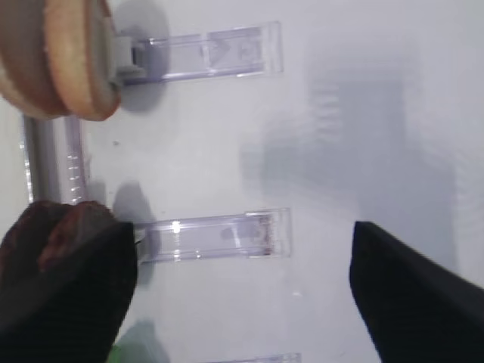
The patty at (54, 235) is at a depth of 230 millimetres.
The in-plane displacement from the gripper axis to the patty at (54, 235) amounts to 117 millimetres to the left and 54 millimetres down.
